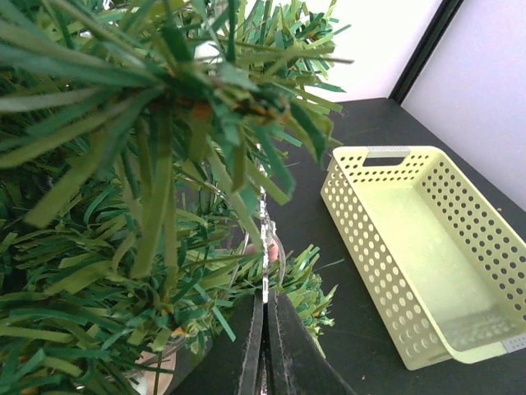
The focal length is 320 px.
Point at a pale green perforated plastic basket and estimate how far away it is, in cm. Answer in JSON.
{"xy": [439, 258], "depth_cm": 47.4}
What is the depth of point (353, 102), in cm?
76.1
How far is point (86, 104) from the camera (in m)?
0.056
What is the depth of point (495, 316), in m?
0.425
